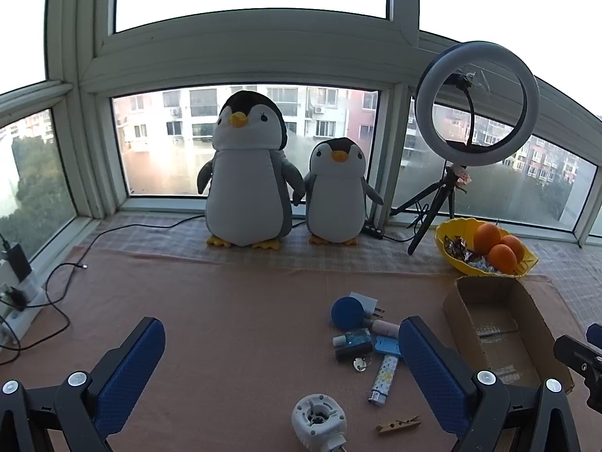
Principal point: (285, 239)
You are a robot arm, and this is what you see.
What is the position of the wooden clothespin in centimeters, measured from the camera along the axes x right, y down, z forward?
(12.4, 22.5, 25.7)

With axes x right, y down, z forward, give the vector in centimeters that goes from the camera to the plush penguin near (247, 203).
(-6.3, -6.5, 51.8)

